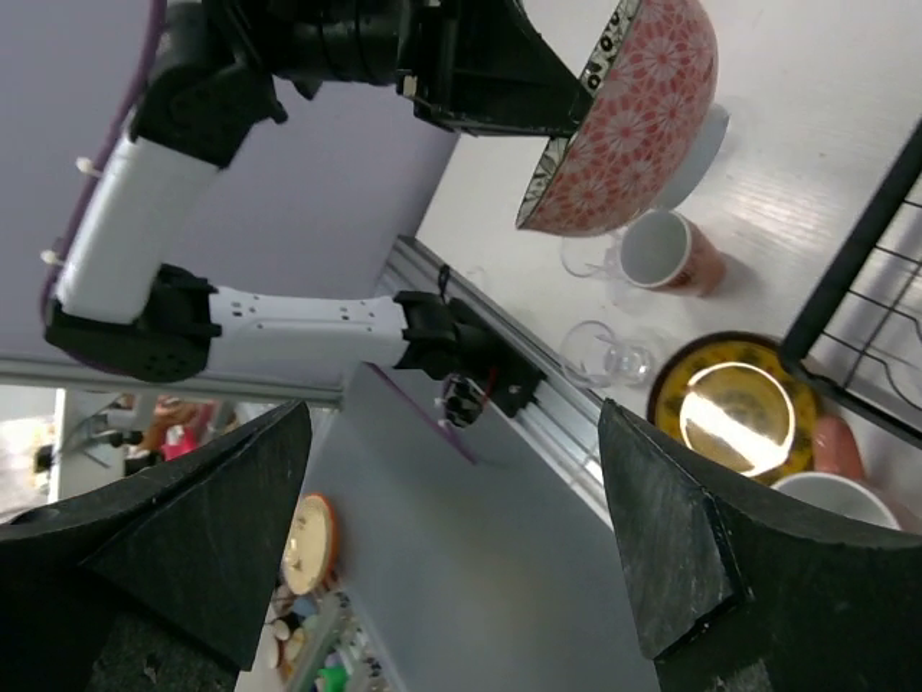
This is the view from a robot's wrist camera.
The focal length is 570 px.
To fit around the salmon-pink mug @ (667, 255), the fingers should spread 6.4 cm.
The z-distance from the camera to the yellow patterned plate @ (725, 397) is 49.6 cm.
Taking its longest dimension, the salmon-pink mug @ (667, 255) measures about 9.3 cm.
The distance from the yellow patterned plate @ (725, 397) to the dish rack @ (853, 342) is 11.0 cm.
